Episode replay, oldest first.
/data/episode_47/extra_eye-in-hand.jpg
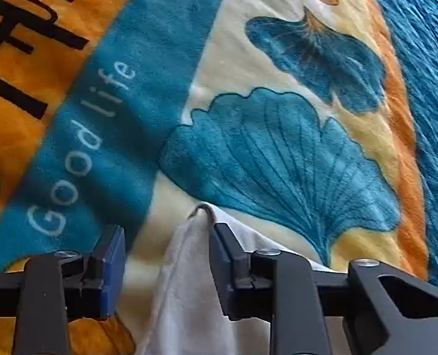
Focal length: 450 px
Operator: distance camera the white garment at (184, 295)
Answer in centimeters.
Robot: 18.6 cm
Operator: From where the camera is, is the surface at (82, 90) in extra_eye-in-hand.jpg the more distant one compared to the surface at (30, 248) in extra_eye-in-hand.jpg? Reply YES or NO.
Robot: YES
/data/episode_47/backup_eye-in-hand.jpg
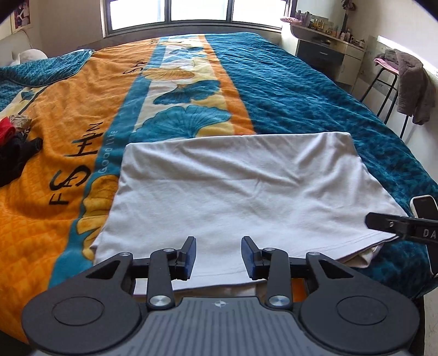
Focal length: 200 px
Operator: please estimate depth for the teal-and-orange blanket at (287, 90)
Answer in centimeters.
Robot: 54.7 cm
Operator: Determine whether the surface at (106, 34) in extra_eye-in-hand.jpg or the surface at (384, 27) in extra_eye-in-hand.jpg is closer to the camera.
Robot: the surface at (106, 34) in extra_eye-in-hand.jpg
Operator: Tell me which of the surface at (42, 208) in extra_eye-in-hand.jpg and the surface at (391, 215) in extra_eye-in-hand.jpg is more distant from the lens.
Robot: the surface at (391, 215) in extra_eye-in-hand.jpg
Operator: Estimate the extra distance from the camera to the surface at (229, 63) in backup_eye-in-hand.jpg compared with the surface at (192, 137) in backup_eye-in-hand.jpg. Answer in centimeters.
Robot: 34.1 cm
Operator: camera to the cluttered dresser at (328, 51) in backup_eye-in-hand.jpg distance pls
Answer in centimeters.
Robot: 149.3 cm
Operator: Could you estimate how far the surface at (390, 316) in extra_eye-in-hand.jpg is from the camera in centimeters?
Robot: 7.6 cm
